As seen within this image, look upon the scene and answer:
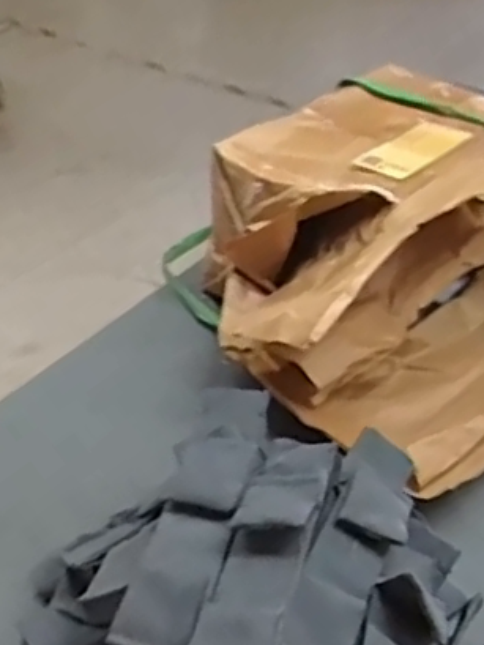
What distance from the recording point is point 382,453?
0.614 metres

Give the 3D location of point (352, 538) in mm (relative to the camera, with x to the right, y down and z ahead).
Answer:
(69, 135, 557)

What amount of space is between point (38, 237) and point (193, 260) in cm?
147.9

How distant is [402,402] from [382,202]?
181mm

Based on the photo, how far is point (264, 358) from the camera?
2.567 ft

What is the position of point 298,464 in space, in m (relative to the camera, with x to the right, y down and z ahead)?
(0.036, 0.090, 0.571)

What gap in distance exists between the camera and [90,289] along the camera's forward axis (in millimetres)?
2410

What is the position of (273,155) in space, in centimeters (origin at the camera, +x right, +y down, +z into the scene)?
(3.2, -16.5, 89.5)

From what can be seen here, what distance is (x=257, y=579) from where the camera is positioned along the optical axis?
50.6 centimetres

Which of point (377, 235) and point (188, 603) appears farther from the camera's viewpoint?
point (377, 235)

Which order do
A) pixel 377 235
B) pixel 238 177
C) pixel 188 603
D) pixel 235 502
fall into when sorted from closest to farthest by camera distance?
1. pixel 188 603
2. pixel 235 502
3. pixel 377 235
4. pixel 238 177

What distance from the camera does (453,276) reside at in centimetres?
82.7

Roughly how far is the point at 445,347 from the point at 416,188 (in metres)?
0.150

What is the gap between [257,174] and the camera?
2.833ft

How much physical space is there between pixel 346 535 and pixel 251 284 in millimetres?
370

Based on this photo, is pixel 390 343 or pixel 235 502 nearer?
pixel 235 502

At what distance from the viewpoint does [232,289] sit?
2.920ft

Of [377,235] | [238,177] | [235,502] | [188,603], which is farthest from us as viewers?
[238,177]

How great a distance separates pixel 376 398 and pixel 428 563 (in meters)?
0.227

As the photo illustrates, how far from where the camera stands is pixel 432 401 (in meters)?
0.802

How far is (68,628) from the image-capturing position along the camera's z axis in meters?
0.583

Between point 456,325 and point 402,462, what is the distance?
25.4 centimetres

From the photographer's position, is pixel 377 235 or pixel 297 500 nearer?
pixel 297 500
